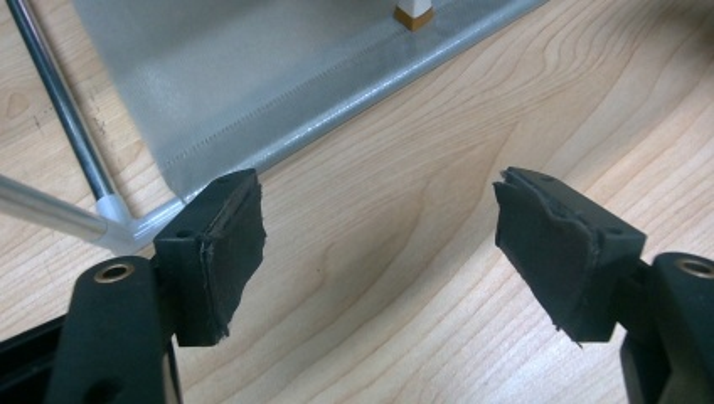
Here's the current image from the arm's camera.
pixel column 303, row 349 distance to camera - 150 millimeters
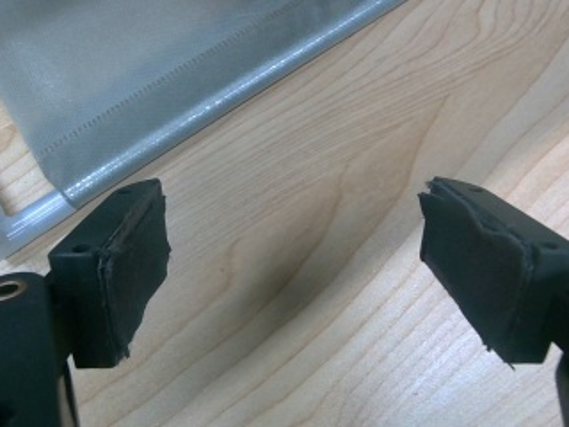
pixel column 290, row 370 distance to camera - 138 millimeters
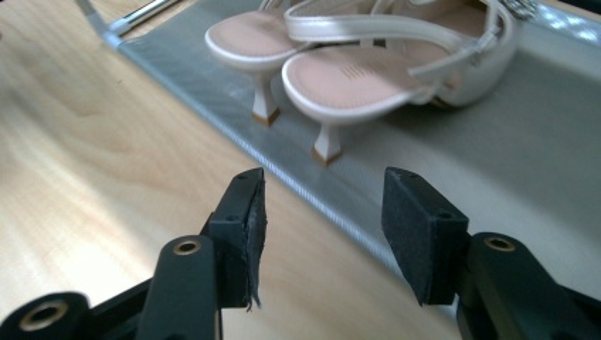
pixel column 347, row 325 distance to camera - 157 millimeters
